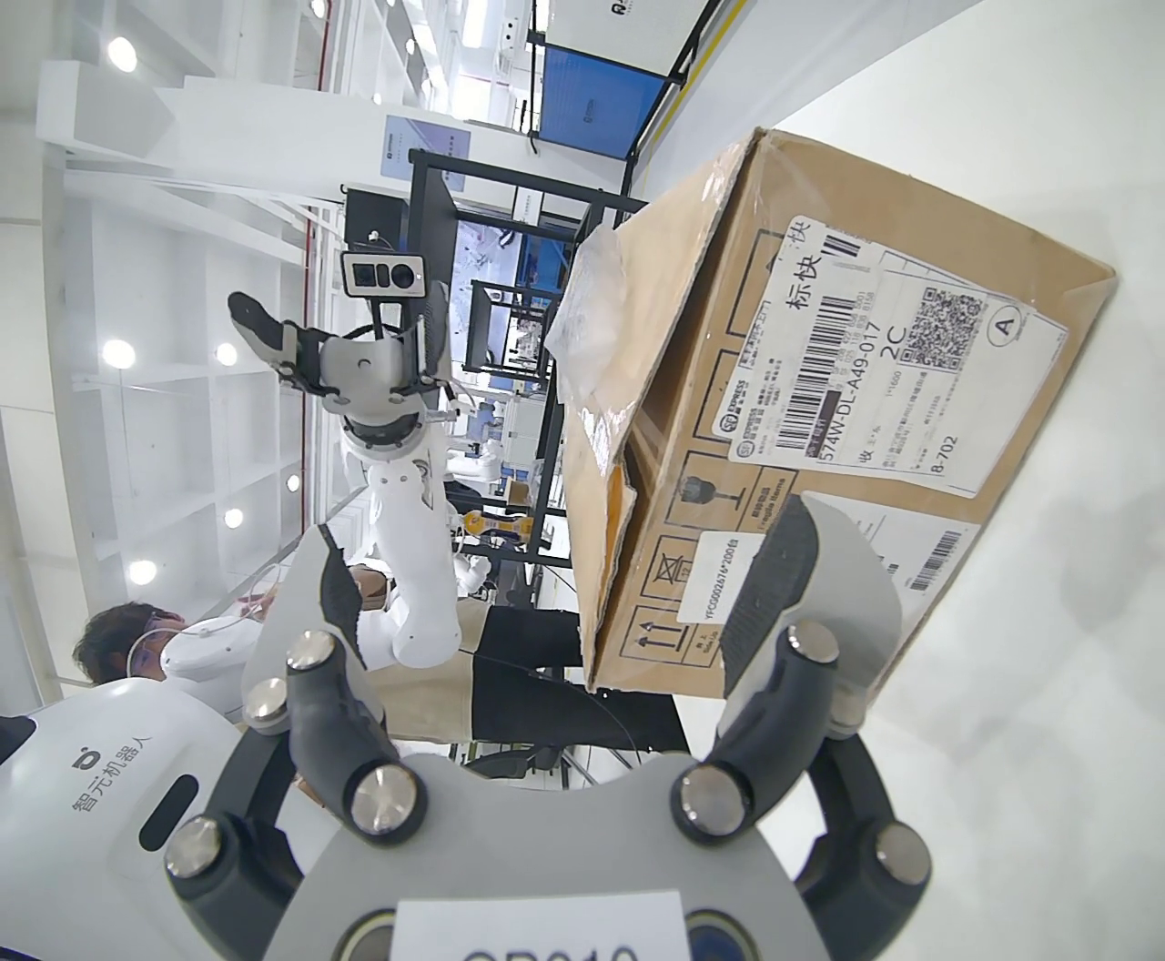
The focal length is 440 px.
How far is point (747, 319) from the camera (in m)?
0.152
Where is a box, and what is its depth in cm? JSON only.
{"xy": [806, 318], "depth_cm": 15.3}
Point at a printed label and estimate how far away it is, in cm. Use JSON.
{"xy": [725, 555], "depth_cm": 19.2}
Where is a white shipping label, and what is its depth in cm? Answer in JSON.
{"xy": [871, 365], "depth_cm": 16.1}
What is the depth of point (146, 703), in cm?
39.4
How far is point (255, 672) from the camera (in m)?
0.077
